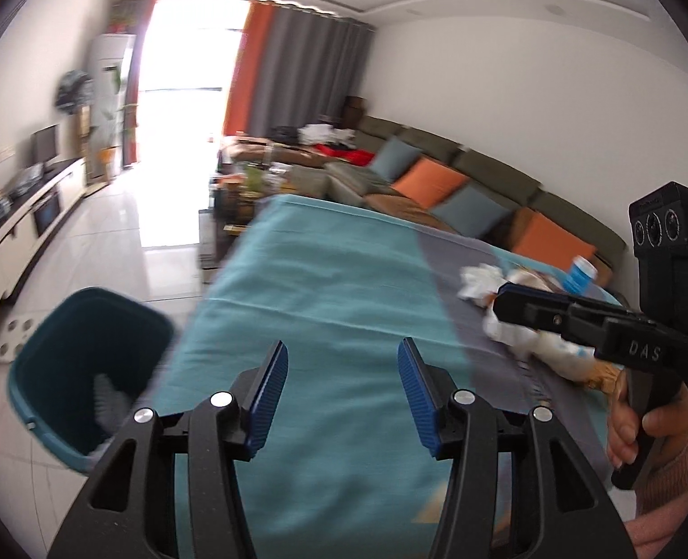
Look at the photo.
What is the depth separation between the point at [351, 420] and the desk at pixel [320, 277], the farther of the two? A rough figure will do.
113 mm.
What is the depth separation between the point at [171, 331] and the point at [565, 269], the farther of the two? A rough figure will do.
835 mm.
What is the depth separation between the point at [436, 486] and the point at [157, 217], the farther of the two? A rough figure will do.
1555 mm.
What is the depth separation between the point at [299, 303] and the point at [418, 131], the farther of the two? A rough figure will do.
1927 mm.
